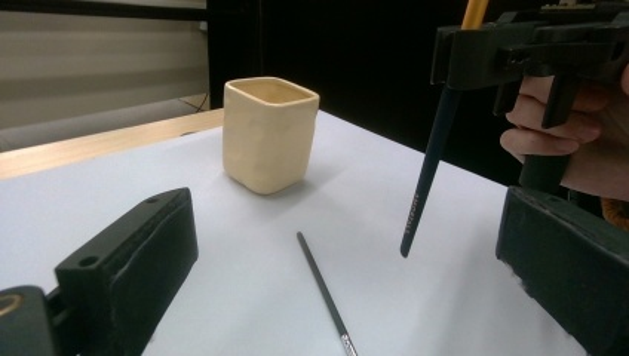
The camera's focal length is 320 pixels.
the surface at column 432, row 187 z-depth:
452 millimeters
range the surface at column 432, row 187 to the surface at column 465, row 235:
98 millimeters
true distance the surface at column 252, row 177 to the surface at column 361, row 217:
128 millimeters
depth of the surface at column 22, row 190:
304 millimeters
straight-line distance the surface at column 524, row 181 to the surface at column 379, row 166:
264 millimeters
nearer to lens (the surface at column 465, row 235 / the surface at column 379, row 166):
the surface at column 465, row 235
